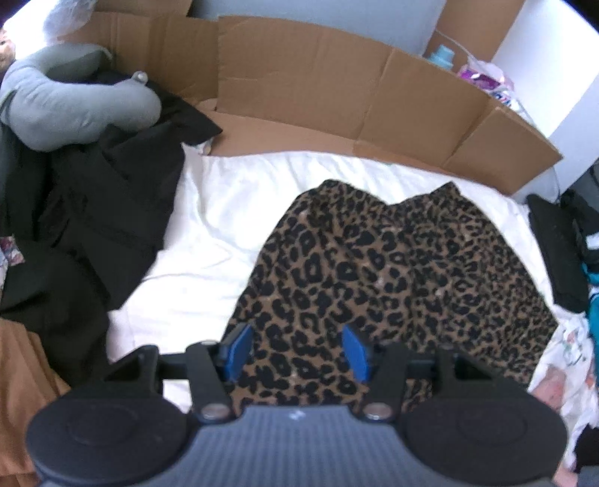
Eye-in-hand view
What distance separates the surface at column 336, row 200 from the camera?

36.2 cm

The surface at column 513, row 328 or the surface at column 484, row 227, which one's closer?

the surface at column 513, row 328

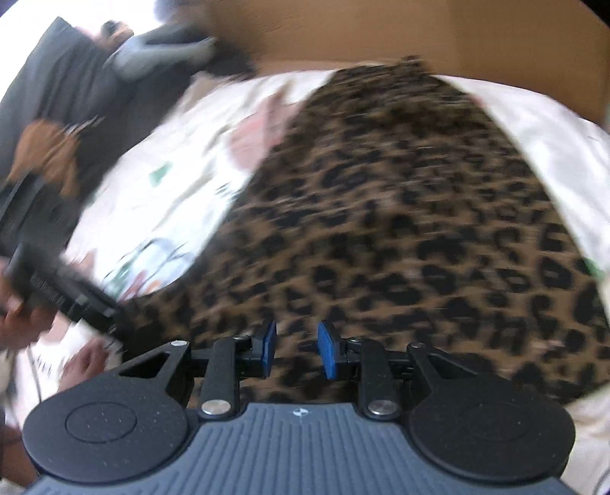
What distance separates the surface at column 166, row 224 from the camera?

33.0 cm

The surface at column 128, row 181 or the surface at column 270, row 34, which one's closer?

the surface at column 128, row 181

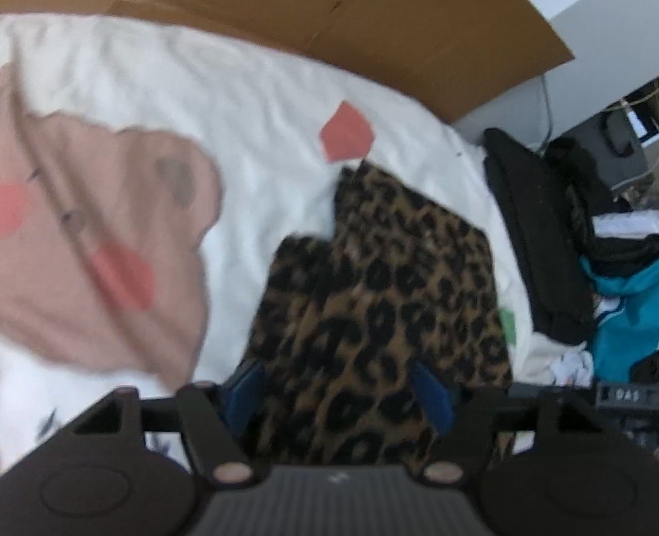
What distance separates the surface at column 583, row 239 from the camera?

45.7 cm

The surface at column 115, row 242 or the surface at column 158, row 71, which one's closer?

the surface at column 115, row 242

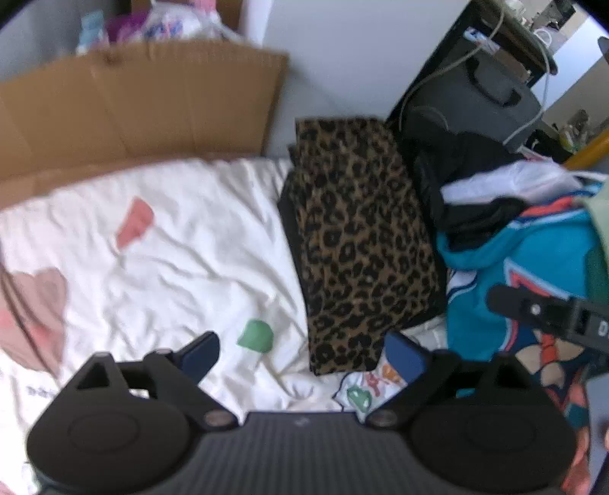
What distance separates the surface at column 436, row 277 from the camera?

38.2 cm

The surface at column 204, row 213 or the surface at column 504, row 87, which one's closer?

the surface at column 204, row 213

